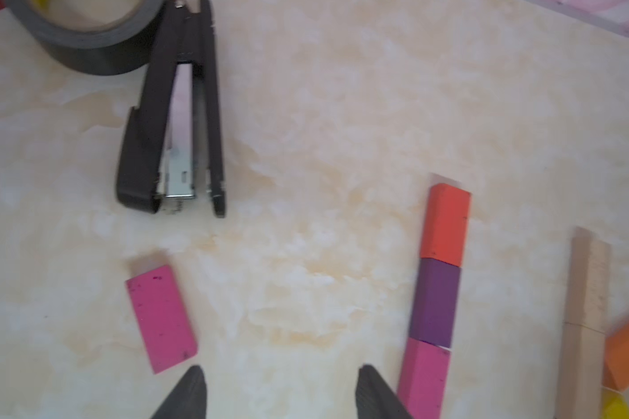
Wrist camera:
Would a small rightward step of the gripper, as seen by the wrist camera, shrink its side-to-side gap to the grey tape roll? No
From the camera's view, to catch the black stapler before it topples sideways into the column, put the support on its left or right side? Right
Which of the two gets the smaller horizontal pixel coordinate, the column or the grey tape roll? The grey tape roll
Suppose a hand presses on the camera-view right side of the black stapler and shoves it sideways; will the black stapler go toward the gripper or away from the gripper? Away from the gripper
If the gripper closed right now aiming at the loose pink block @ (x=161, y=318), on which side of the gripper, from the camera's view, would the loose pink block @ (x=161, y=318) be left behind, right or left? Left
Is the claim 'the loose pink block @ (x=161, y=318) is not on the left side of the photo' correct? No
